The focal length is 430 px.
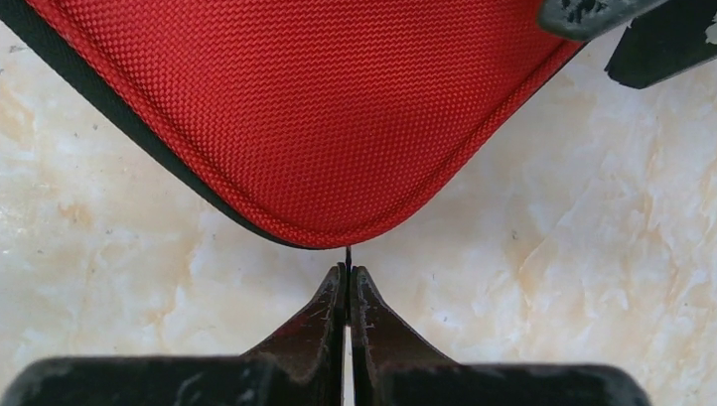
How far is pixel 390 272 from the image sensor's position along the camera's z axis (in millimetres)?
241

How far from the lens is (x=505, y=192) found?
250 millimetres

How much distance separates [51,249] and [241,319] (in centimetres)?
9.4

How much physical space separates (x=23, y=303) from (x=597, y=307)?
1.084 ft

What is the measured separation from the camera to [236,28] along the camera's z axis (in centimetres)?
10.5

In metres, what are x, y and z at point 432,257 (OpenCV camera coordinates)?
(0.043, 0.032, 0.246)

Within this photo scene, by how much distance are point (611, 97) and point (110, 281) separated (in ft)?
0.959

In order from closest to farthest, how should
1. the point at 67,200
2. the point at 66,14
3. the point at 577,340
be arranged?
1. the point at 66,14
2. the point at 67,200
3. the point at 577,340

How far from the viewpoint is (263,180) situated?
11.5 centimetres

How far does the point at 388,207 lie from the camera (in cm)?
12.5

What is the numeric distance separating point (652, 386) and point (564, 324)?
0.355 feet

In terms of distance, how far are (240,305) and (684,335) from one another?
0.320 m

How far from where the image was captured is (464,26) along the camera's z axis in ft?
0.392

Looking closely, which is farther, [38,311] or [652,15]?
[38,311]

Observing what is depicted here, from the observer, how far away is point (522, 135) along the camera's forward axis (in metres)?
0.245

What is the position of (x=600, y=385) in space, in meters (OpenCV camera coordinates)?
(0.019, 0.014, 0.033)

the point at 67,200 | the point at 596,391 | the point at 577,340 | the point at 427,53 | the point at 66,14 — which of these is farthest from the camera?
the point at 577,340

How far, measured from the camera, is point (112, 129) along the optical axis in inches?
7.61

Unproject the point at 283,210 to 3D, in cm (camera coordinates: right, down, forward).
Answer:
(-2.0, 0.2, 11.7)

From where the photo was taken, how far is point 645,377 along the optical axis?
310mm

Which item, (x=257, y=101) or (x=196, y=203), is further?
(x=196, y=203)

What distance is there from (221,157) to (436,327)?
0.188 metres

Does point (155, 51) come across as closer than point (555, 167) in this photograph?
Yes
